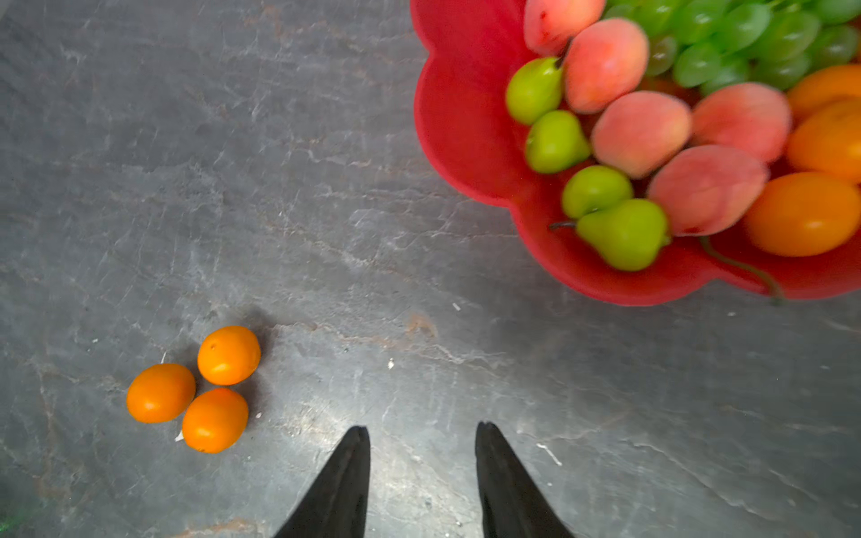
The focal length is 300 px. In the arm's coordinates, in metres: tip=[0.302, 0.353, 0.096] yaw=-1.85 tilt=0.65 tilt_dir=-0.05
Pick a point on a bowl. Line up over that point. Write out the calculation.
Bowl: at (465, 139)
Spot straight below the gripper: (447, 384)
Error right in the picture ≈ 0.013 m
Error up in the picture ≈ 0.126 m
Picture right, in the arm's axes = (cos(yaw), sin(yaw)) = (cos(-1.85), sin(-1.85)) = (-0.276, -0.961)
Picture up, in the arm's axes = (-sin(yaw), cos(yaw)) = (0.961, -0.276)
Move = error right * picture right + error up * picture up = 0.013 * (-0.276, -0.961) + 0.126 * (0.961, -0.276) = (0.117, -0.047) m
New position = tip + move = (0.302, 0.353) + (0.117, -0.047) = (0.419, 0.306) m
Length of the move = sqrt(0.117^2 + (-0.047)^2) = 0.126 m
Lined up to begin with (within 0.02 m)? 0.126 >= 0.02, so no
